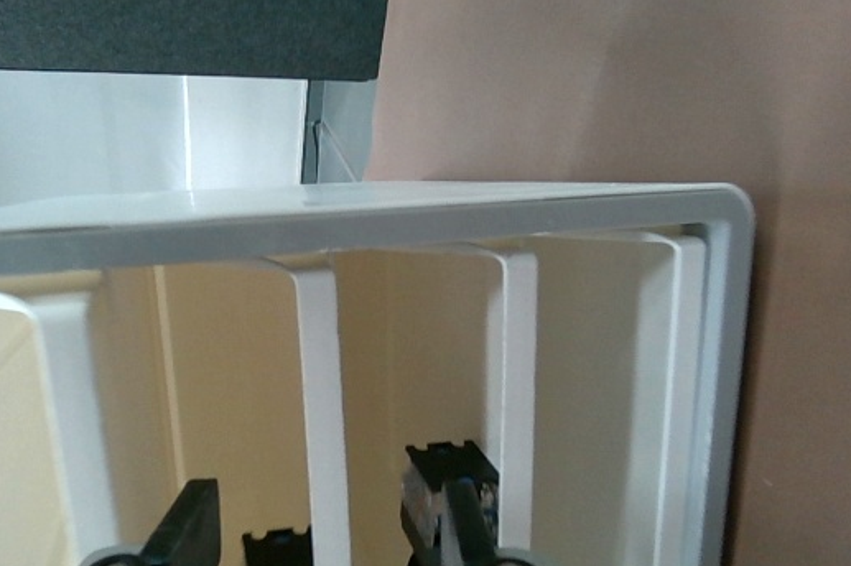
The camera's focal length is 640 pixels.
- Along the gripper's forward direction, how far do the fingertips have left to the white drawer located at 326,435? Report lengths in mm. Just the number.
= 34
